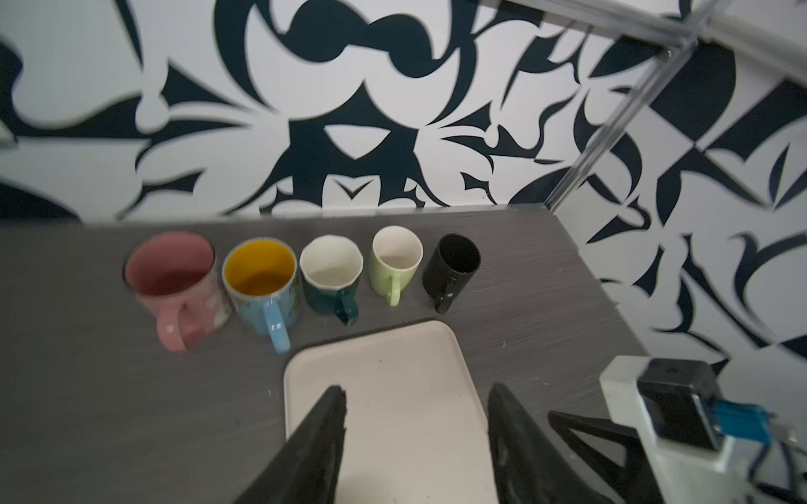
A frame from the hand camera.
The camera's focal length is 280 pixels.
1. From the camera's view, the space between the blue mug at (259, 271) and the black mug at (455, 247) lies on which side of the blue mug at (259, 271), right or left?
right
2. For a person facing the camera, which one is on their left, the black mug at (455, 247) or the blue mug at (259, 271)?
the black mug
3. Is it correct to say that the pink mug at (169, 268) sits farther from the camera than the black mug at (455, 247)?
no
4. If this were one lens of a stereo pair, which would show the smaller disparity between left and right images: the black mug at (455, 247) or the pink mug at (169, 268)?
the black mug
